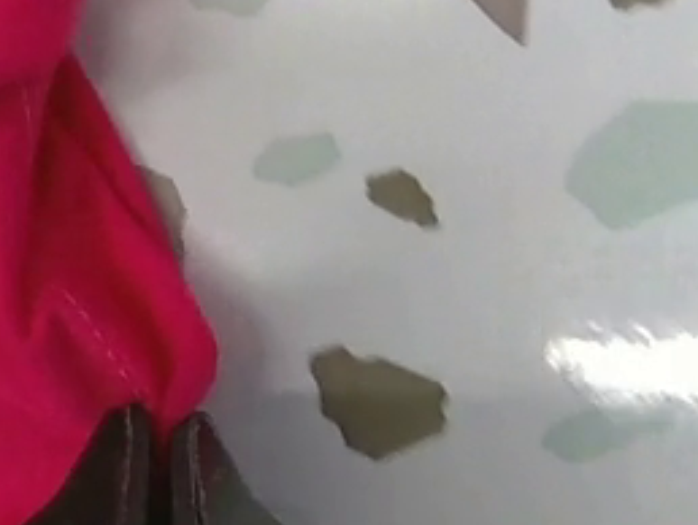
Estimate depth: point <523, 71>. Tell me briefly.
The z-distance from the camera to point <523, 71> is 13.9cm.
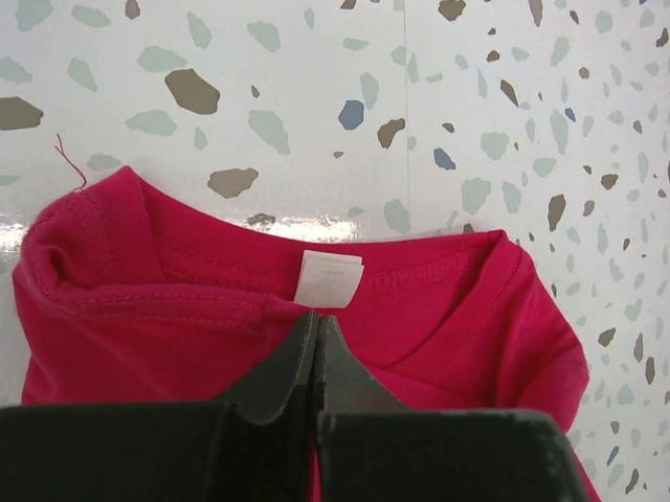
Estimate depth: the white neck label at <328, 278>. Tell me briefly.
The z-distance from the camera to the white neck label at <328, 278> is 16.6cm.
